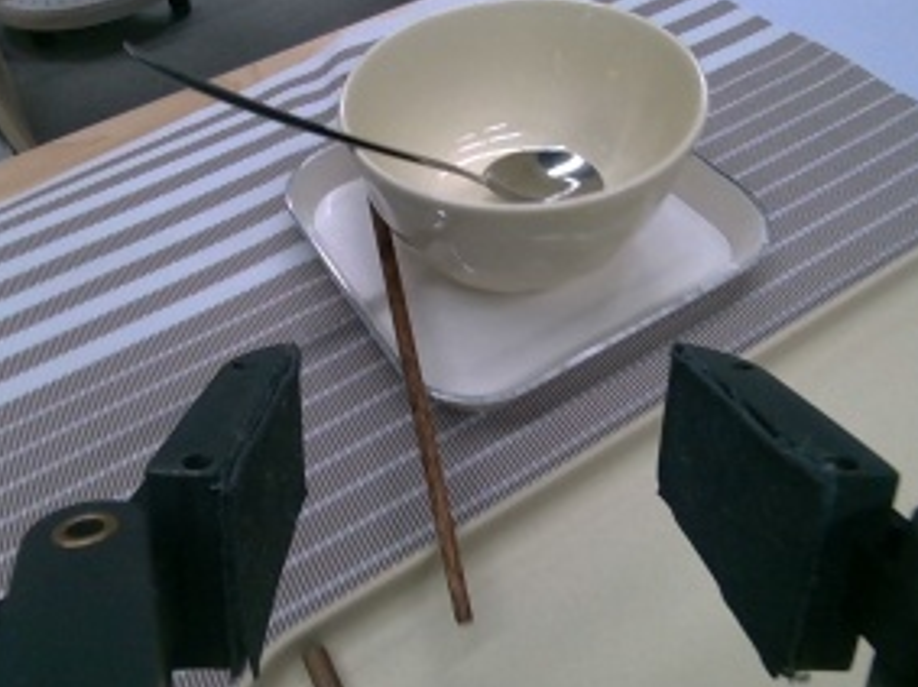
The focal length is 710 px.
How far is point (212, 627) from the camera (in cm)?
7.4
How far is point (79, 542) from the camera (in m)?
0.068
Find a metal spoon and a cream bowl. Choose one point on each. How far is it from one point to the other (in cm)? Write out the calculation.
Metal spoon: at (543, 173), depth ≈ 28.1 cm
Cream bowl: at (517, 72), depth ≈ 27.9 cm
Gap across the image ≈ 4.1 cm
Depth gap = 28.1 - 27.9 = 0.2 cm
Total distance = √(gap across the image² + depth gap²) = √(4.1² + 0.2²) = 4.1 cm
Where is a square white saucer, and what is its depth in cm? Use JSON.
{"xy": [501, 341], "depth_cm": 25.5}
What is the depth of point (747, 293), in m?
0.259
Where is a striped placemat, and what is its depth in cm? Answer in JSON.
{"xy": [66, 306], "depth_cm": 29.1}
